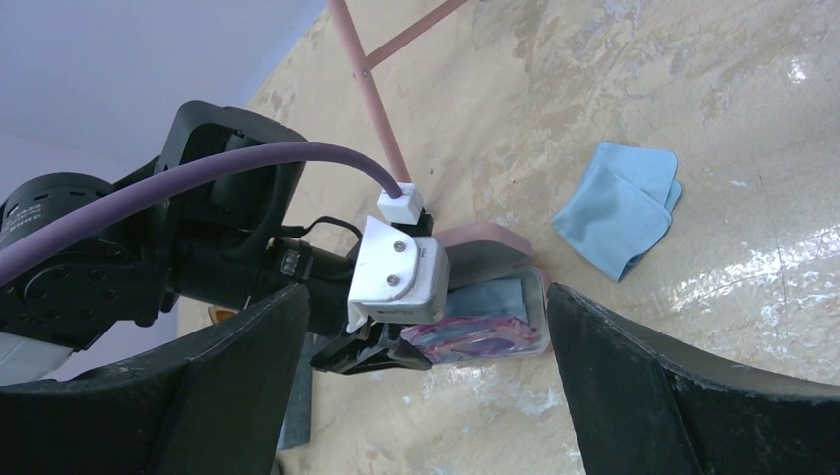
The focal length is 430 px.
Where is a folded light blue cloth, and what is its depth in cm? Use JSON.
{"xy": [619, 207], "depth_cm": 30.0}
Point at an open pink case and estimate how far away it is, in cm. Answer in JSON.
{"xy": [536, 298], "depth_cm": 32.4}
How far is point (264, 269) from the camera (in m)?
0.262
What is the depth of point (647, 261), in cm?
28.8
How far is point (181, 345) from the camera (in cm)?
9.4
